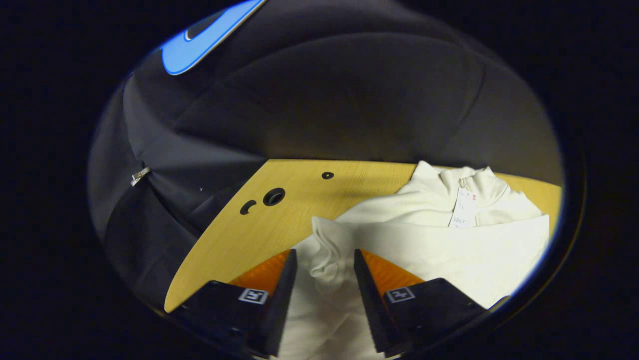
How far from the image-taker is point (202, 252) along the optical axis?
0.248m

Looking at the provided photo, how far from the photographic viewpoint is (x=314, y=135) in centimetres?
27.3

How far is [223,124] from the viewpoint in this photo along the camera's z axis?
0.269 meters

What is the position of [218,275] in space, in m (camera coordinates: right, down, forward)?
(-0.185, 0.189, 0.201)

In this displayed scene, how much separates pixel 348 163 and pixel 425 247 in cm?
23.8

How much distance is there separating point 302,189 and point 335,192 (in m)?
0.067

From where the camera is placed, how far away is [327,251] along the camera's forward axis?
0.184 metres

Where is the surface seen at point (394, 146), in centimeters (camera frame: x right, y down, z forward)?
(12.4, -7.3, 24.2)

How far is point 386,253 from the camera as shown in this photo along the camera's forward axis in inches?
6.33

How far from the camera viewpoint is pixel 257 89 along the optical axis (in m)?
0.188

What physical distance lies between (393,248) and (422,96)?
0.211 m

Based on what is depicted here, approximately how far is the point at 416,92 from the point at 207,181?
59.9 cm

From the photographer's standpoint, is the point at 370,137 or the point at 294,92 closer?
the point at 294,92

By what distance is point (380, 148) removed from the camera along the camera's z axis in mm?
260

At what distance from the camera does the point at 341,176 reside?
0.309 m

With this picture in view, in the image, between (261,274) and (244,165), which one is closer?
(261,274)

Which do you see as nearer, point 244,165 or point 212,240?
point 212,240
